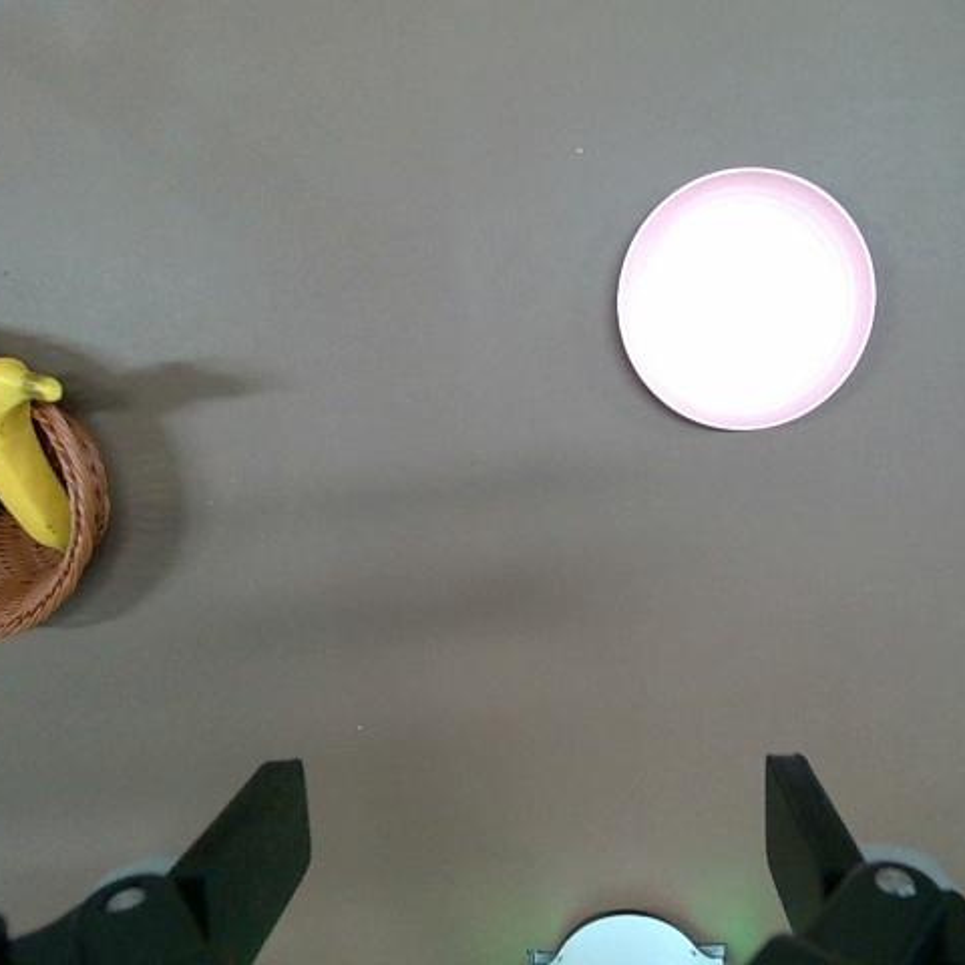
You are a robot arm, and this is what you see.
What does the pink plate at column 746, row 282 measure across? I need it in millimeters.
roughly 195 mm

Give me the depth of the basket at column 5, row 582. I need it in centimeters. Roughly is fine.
Estimated at 66 cm.

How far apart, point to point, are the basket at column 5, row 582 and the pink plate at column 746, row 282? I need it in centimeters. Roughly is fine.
The distance is about 67 cm.

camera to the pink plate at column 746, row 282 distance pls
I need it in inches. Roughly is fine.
About 24 in from the camera.

